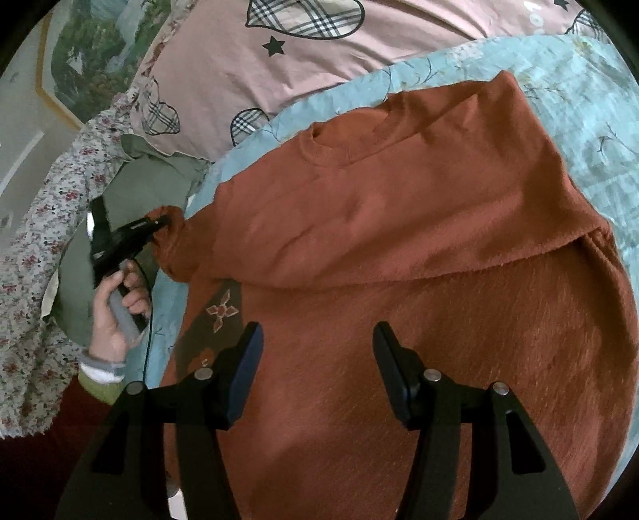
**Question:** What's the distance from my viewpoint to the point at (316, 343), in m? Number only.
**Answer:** 0.192

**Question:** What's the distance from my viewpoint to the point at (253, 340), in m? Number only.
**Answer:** 0.103

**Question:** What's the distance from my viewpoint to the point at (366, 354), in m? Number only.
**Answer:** 0.163

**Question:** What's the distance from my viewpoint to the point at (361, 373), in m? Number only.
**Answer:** 0.157

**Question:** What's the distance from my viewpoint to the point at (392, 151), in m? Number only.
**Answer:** 0.248

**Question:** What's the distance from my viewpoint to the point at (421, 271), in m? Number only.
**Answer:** 0.169

